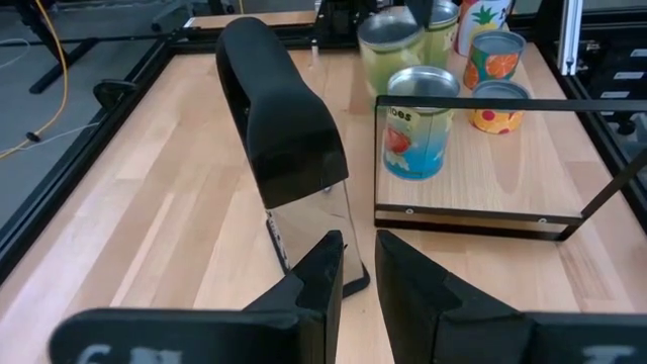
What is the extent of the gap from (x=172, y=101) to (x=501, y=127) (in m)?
0.522

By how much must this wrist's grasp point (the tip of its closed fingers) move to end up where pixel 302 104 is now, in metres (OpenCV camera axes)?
(-0.022, -0.058, 0.049)

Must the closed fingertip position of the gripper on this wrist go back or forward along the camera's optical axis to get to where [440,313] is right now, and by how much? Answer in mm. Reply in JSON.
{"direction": "back", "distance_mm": 52}

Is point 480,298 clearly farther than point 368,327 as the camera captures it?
No

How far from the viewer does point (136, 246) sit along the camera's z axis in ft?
1.275

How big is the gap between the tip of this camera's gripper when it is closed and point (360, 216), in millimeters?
282

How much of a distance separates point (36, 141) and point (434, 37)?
2336 millimetres

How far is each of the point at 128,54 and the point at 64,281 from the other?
2.653 m

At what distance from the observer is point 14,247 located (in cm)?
38.5

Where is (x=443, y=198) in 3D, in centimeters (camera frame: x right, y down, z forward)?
(12.2, 1.4, 34.2)

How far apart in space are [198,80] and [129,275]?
38.8 cm

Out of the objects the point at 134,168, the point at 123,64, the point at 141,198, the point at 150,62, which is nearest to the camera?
the point at 141,198

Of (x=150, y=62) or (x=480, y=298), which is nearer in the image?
(x=480, y=298)

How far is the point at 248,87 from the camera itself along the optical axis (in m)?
0.163

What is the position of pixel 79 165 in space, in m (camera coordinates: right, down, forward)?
(-0.356, -0.029, 0.466)

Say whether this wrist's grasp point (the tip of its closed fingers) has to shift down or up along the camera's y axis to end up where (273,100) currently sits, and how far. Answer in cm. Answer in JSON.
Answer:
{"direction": "up", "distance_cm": 5.9}

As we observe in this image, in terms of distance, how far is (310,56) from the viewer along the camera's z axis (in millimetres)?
633

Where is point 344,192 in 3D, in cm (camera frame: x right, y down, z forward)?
(1.2, 0.5, 21.6)

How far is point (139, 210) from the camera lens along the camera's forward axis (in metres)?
0.424

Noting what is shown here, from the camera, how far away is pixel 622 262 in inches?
12.89

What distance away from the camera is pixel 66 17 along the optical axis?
3.023 meters

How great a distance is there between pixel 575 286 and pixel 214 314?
1.274 feet

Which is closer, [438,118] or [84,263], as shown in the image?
[438,118]

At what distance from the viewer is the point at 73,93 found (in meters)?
2.164

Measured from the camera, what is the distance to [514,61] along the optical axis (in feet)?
1.337

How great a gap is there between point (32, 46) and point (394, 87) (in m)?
3.596

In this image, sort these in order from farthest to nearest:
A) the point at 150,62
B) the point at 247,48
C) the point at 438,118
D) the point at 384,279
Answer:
the point at 150,62 → the point at 438,118 → the point at 247,48 → the point at 384,279
